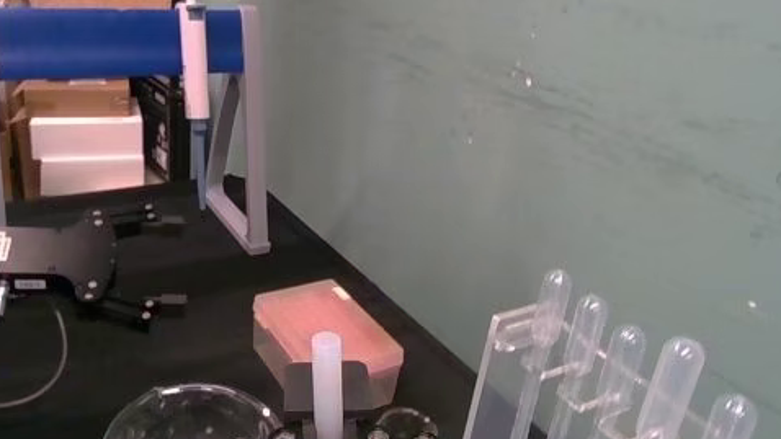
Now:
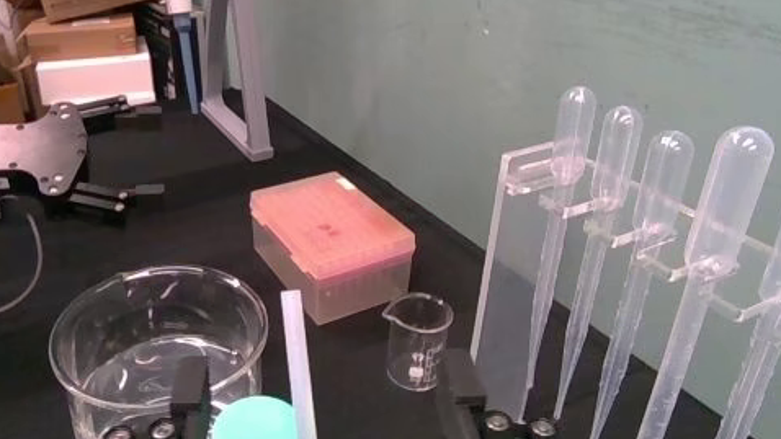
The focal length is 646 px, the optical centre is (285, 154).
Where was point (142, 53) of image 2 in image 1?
[135, 115]
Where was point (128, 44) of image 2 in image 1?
[122, 106]
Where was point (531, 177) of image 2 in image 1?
[515, 335]
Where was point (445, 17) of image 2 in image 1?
[432, 122]
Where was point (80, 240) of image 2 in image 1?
[90, 327]
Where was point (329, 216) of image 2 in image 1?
[326, 325]
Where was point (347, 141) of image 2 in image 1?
[329, 226]
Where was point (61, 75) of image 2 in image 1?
[53, 132]
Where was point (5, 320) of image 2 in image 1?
[22, 406]
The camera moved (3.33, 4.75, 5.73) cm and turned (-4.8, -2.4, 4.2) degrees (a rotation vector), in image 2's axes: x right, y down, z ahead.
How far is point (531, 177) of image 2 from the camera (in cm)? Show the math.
Same point in image 1: (515, 335)
Lens distortion: small
Corrected for the turn = (515, 335) rotated by (4.8, 2.4, -4.2) degrees = (552, 262)
Disparity in y = 262 − 177 = 85 px
Pixels from centre = 262 − 154 = 108 px
Depth = (focal length × move down − pixels from centre × move ahead) ÷ disparity = (646 × 4.75 − 108 × 5.73) ÷ 85 = (3068.5 − 618.84) ÷ 85 = 2449.66 ÷ 85 = 28.8 cm
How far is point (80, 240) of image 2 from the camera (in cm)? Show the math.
Same point in image 1: (90, 327)
Lens distortion: small
Corrected for the turn = (90, 327) rotated by (4.8, 2.4, -4.2) degrees = (133, 281)
Disparity in x = 133 − 80 = 53 px
Pixels from centre = 133 − 285 = -152 px
Depth = (focal length × move right − pixels from centre × move ahead) ÷ disparity = (646 × 3.33 − (-152) × 5.73) ÷ 53 = (2151.18 − (-870.96)) ÷ 53 = 3022.14 ÷ 53 = 57.0 cm
